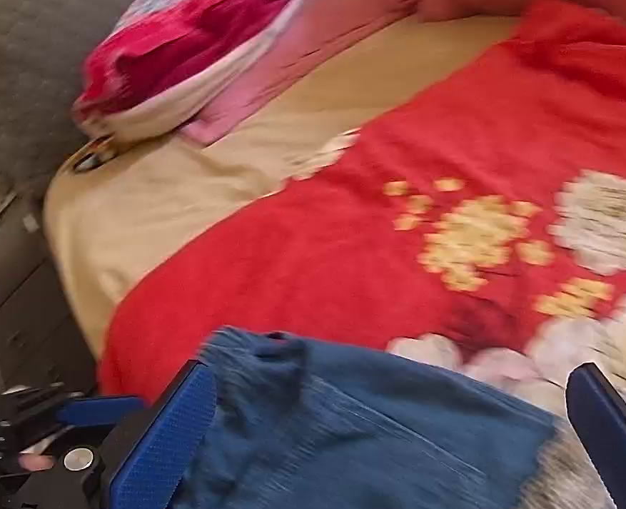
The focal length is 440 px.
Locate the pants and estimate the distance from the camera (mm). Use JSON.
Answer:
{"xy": [352, 491], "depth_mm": 185}

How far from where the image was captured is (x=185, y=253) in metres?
0.398

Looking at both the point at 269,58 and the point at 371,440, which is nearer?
the point at 371,440

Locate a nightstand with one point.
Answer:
[3,291]

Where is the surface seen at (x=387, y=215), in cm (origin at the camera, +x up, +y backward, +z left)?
(3.2, -35.3, -6.1)

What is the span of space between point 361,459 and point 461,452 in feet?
0.157

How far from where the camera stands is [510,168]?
13.51 inches

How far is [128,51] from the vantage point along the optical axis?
51.1 cm

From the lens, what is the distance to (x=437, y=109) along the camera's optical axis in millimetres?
432

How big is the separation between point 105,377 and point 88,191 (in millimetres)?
403

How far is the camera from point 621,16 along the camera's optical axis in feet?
1.281

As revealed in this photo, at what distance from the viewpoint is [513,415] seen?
19.4cm

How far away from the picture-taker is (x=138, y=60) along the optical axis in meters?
0.535

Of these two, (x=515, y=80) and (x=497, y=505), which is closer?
(x=497, y=505)

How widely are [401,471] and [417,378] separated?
50 millimetres

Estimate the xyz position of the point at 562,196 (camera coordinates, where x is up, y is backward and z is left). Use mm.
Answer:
(46, -303, -195)

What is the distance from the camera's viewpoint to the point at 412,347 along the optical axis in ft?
0.862

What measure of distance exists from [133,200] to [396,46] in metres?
0.489

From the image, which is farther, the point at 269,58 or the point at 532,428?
the point at 269,58
